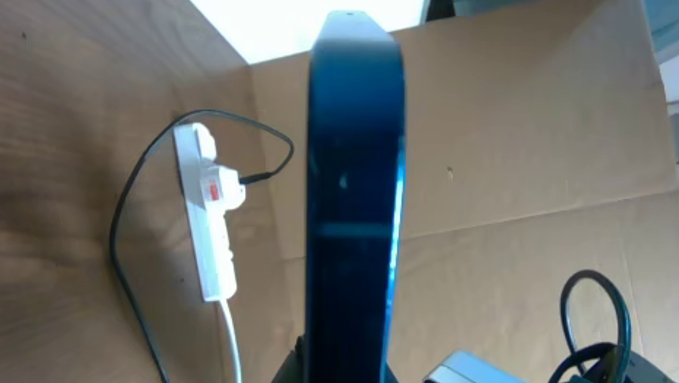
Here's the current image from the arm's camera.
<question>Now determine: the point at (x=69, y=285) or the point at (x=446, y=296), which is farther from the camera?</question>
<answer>The point at (x=446, y=296)</answer>
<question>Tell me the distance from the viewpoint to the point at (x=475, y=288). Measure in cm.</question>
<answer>90.4 cm</answer>
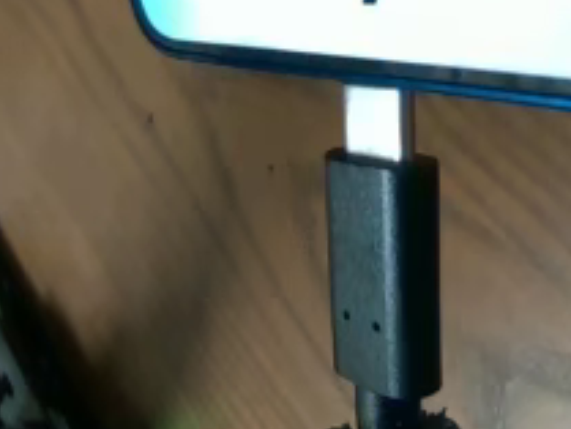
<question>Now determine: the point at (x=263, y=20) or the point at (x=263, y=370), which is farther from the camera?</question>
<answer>The point at (x=263, y=370)</answer>
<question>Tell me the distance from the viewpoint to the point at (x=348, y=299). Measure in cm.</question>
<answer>9.1 cm</answer>
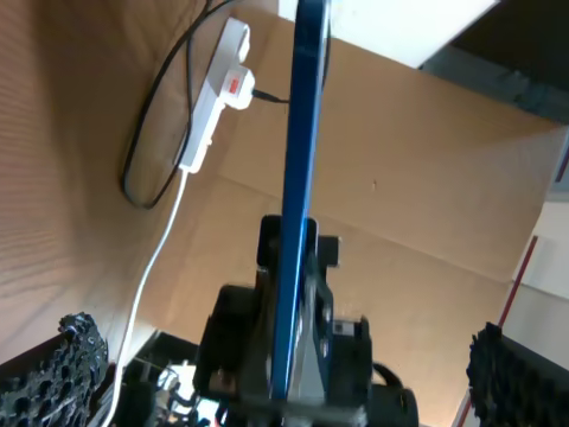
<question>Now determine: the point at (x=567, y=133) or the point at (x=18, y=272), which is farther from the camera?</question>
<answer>The point at (x=567, y=133)</answer>
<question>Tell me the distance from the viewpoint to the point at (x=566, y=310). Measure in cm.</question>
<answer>271.2 cm</answer>
